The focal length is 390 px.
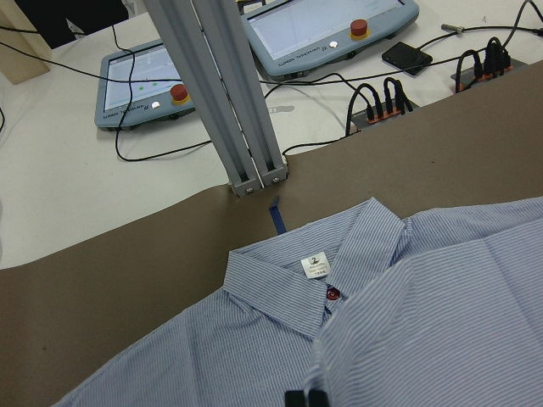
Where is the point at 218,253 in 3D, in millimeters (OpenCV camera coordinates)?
(-59, 57, 430)

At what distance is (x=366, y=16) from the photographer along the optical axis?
72.2 cm

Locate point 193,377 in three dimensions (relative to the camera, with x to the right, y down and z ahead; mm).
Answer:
(-74, 163, 363)

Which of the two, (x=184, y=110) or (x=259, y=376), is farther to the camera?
(x=184, y=110)

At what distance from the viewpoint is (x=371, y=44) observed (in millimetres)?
719

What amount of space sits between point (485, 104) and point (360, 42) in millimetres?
297

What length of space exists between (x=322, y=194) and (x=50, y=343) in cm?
33.2

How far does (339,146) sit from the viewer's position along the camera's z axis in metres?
0.47

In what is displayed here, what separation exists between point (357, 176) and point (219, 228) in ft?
0.55

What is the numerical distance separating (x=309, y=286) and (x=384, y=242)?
0.09m

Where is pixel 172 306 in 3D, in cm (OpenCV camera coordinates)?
(-10.4, 10.8, 40.7)

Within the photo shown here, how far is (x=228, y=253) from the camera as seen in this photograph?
0.42 m

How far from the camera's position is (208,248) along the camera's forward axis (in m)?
0.44

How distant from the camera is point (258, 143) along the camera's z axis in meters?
0.41

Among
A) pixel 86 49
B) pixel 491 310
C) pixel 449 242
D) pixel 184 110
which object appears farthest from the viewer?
pixel 86 49

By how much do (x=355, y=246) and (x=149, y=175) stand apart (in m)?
0.41

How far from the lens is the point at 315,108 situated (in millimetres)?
670

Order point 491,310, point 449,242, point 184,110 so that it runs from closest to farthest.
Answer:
point 491,310, point 449,242, point 184,110

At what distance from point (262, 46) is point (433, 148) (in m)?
0.43

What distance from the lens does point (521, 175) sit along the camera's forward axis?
405mm

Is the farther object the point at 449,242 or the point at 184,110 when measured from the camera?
the point at 184,110

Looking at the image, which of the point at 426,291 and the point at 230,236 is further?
the point at 230,236

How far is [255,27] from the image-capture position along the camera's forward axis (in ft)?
2.57
